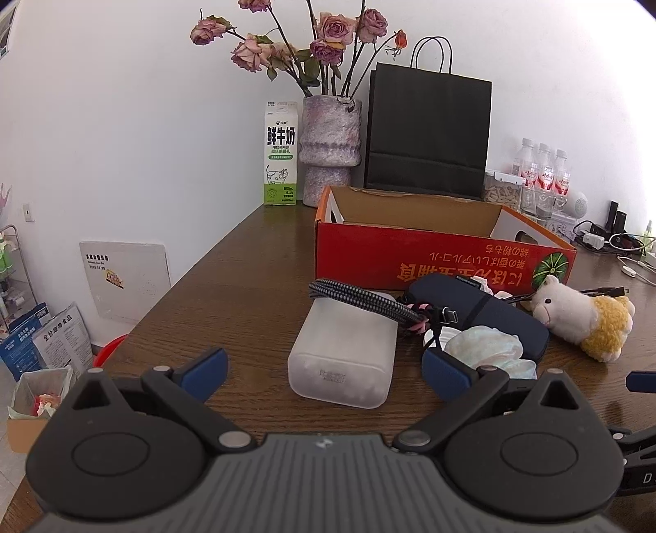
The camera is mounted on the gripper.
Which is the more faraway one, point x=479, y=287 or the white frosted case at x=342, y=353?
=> Point x=479, y=287 lies farther out.
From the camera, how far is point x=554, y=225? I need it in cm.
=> Close to 55.5 centimeters.
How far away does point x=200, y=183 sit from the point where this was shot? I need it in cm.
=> The depth is 73.2 centimeters.
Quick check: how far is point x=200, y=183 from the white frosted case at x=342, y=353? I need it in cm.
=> My estimate is 71.2 centimeters.
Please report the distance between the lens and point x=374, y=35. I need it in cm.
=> The depth is 42.0 centimeters.
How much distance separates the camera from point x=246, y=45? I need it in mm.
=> Close to 392 millimeters.
